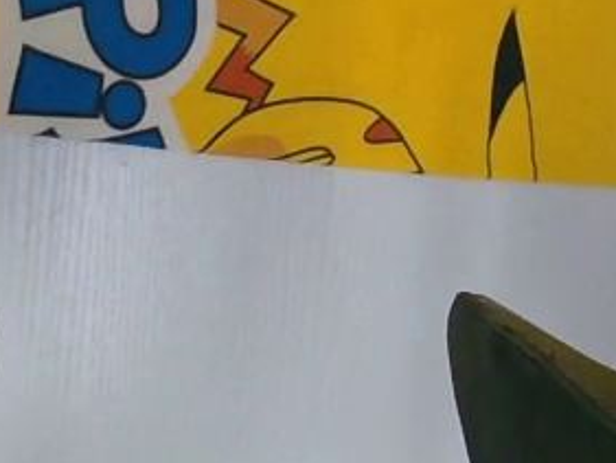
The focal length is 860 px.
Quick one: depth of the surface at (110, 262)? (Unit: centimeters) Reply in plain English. The camera is separated from the surface at (110, 262) by 30.9 cm.
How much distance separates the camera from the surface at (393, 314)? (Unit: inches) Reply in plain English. The range from the camera to the surface at (393, 314) is 15.7 in.
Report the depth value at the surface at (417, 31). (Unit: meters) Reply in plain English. The surface at (417, 31) is at a depth of 0.372 m.
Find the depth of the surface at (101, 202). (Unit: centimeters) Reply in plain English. From the lens, the surface at (101, 202) is about 30.2 cm away.
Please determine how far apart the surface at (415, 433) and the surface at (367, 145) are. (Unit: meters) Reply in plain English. The 3D distance between the surface at (415, 433) and the surface at (367, 145) comes to 0.147 m.
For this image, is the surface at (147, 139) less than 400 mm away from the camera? yes
